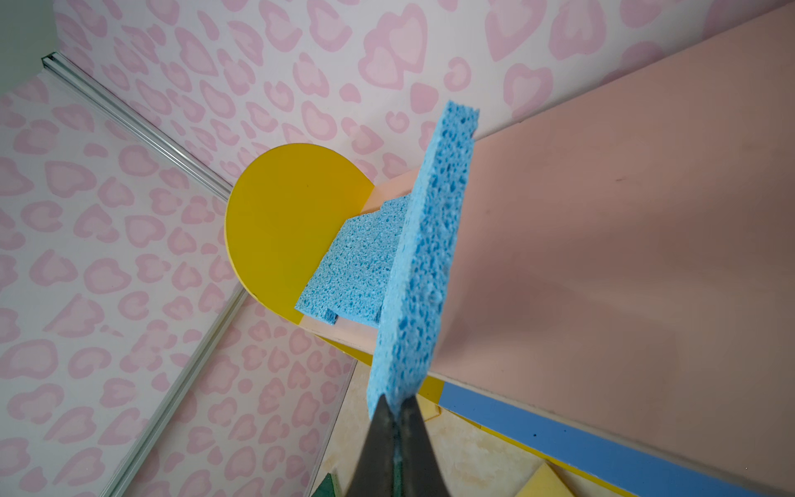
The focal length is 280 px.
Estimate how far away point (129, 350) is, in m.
0.60
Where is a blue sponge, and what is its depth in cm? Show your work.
Location: (415, 295)
Endpoints: (393, 411), (452, 102)
Size in pixels = √((452 - 393)² + (411 - 102)²) = 315 px
True size ≈ 10.1 cm
Distance from the camera = focal length × true size / size in pixels = 280 × 10.1 / 315 = 9.0 cm
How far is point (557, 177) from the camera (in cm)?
16.9
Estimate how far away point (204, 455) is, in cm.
65.3
